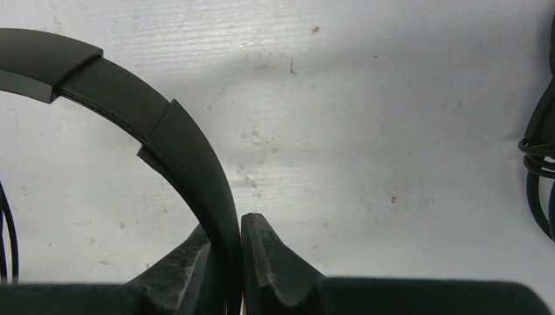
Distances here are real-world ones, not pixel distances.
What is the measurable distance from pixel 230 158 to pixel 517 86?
0.195 m

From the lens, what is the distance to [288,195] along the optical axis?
0.955 feet

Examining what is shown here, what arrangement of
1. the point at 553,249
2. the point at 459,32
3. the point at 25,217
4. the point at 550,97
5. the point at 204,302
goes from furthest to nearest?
the point at 25,217 → the point at 553,249 → the point at 459,32 → the point at 550,97 → the point at 204,302

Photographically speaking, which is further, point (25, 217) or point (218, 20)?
point (25, 217)

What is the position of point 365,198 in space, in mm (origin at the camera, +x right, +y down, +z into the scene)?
(63, 30, 285)

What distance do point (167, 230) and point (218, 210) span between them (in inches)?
9.20

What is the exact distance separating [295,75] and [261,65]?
0.081 feet

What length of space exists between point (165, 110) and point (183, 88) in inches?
7.65

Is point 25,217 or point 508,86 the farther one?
point 25,217

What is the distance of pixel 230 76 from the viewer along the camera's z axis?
27.1cm

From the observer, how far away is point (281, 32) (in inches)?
10.21

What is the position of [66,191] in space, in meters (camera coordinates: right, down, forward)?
(-0.183, 0.029, 0.312)

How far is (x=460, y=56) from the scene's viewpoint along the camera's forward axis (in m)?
0.253

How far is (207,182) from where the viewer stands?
0.094 metres

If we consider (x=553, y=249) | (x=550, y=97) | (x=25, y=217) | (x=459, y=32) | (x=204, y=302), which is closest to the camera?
(x=204, y=302)

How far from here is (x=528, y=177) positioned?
0.251 m

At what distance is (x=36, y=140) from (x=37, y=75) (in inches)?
10.89

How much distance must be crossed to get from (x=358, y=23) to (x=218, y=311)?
211mm

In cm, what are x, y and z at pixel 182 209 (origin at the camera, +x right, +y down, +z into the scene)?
(-7.8, 4.2, 30.4)

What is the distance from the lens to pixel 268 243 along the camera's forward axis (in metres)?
0.104

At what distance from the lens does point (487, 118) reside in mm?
261

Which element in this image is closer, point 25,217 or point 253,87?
point 253,87

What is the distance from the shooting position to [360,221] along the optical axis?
0.952ft
